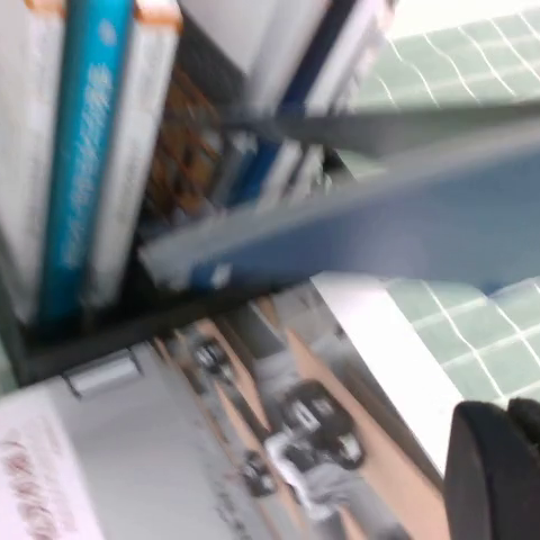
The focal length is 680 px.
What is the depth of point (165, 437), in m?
0.451
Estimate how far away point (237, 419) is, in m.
0.429
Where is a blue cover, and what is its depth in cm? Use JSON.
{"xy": [253, 177], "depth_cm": 34.6}
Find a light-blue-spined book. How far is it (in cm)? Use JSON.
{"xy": [98, 23], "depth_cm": 26.5}
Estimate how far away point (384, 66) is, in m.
0.737
